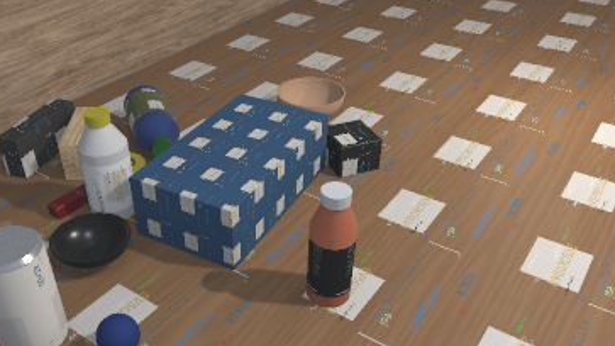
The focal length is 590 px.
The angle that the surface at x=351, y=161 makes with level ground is 90°.
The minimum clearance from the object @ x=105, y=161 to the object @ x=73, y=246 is 0.021 m.
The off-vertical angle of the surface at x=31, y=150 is 0°.
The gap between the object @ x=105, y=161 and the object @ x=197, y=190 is 0.032 m.
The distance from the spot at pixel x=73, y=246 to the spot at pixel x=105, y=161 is 0.109 m.
